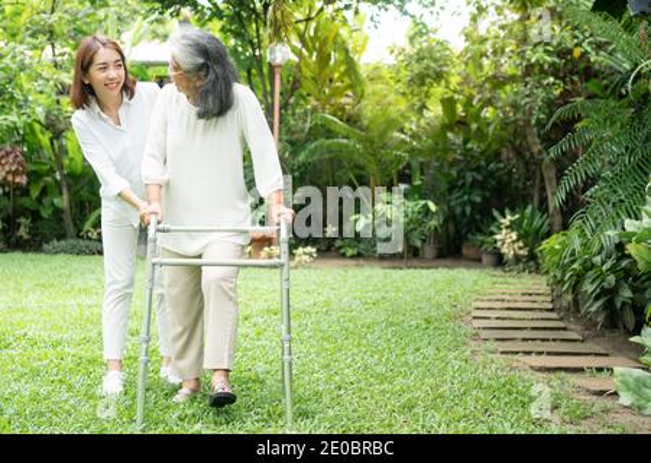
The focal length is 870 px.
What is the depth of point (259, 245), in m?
9.40
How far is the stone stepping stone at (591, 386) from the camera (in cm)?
402.0
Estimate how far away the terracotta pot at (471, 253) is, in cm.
1011.3
